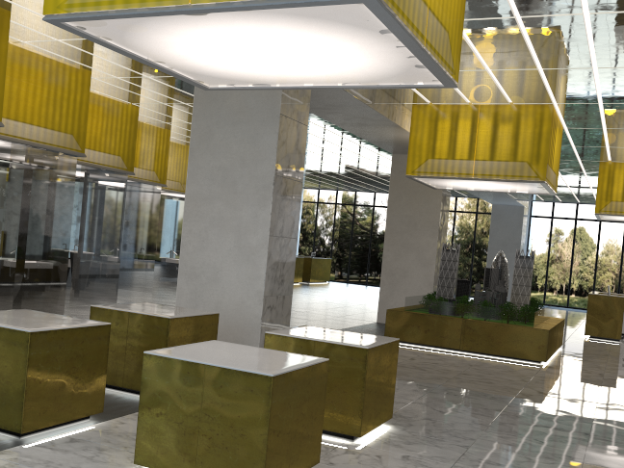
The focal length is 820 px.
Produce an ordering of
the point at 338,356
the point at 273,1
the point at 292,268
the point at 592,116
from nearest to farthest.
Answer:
the point at 273,1
the point at 338,356
the point at 292,268
the point at 592,116

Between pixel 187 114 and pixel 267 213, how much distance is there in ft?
39.7

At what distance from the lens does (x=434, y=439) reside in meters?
10.8

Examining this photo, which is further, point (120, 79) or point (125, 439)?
point (120, 79)

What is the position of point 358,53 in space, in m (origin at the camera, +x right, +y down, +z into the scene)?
(0.42, -1.73, 8.18)

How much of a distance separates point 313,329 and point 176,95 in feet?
39.8

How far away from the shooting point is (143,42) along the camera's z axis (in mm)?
8111

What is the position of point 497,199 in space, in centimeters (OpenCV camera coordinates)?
(902, -171, 4444)

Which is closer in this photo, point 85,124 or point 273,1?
point 273,1

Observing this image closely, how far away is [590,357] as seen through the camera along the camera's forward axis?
923 inches

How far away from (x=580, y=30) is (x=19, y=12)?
356 inches

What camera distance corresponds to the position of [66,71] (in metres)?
17.9

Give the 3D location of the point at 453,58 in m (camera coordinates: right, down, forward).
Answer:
(1.43, -1.84, 9.16)

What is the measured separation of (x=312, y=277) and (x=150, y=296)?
21935mm

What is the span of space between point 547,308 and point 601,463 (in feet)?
44.5

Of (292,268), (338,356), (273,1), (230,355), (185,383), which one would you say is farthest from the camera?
(292,268)

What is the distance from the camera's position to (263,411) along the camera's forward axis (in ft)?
23.2

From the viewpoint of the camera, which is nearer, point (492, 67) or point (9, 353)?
point (9, 353)

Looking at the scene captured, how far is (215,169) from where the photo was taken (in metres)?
14.0

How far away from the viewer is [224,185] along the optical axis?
1392 centimetres

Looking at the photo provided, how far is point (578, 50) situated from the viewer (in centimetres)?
1499

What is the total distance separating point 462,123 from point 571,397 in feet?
24.1

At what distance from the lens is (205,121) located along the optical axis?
46.2 feet
